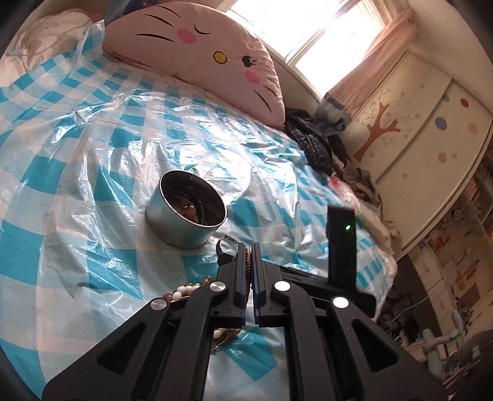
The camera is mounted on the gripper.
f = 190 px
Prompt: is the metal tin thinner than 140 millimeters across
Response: Yes.

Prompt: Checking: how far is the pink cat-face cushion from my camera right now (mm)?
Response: Around 590 millimeters.

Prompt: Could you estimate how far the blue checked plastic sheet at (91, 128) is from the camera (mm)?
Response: Around 217 millimeters.

